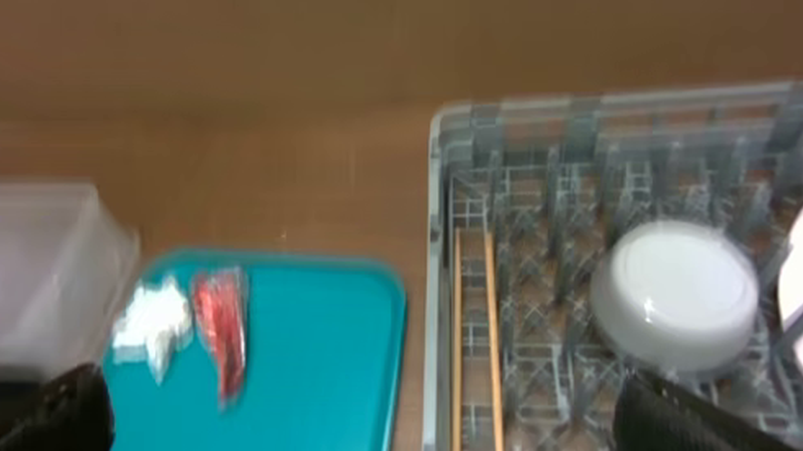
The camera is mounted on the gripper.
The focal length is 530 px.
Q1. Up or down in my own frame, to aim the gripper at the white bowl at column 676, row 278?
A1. down

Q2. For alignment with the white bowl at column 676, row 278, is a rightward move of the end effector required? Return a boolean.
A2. true

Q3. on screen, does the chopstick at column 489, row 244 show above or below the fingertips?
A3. above

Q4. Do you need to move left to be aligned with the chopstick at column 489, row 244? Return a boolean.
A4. false

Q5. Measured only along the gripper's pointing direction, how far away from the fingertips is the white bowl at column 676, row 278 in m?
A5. 0.259 metres

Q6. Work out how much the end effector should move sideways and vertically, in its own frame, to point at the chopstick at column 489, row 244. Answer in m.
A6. 0.124 metres right and 0.183 metres down

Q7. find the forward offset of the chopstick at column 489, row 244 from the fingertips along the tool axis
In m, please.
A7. 0.384 metres

